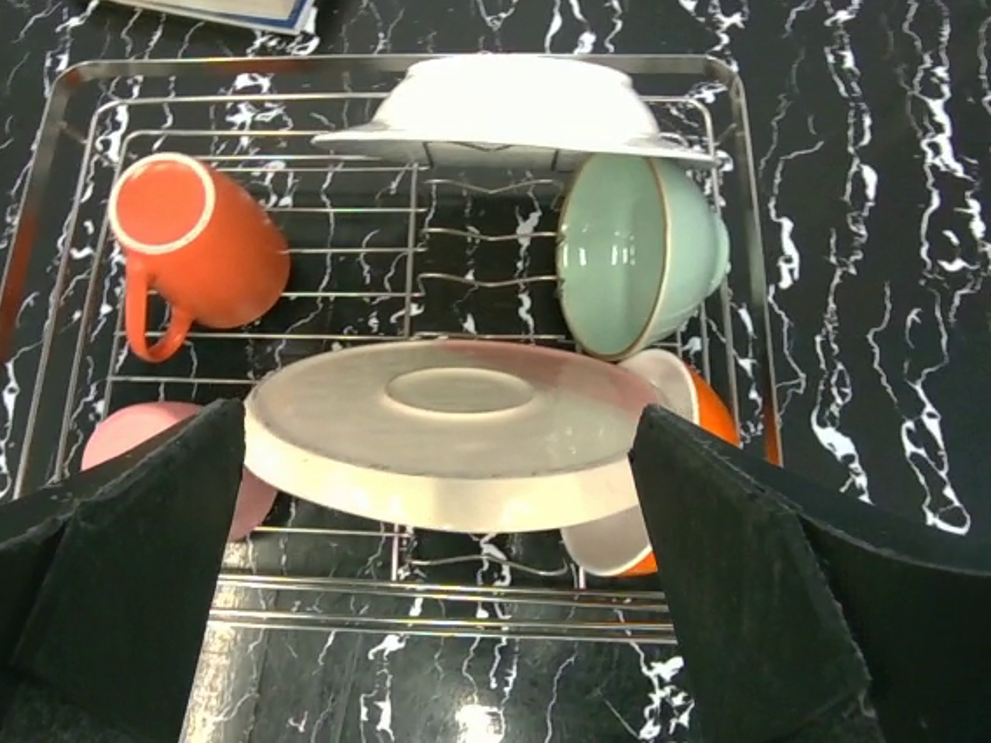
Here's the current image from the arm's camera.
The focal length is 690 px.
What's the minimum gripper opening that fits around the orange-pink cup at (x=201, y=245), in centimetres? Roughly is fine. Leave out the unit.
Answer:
9
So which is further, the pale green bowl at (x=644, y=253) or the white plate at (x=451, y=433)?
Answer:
pale green bowl
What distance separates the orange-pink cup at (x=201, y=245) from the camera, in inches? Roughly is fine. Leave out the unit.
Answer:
14
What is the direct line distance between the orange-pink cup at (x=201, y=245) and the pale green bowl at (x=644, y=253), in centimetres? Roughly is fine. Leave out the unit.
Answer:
24
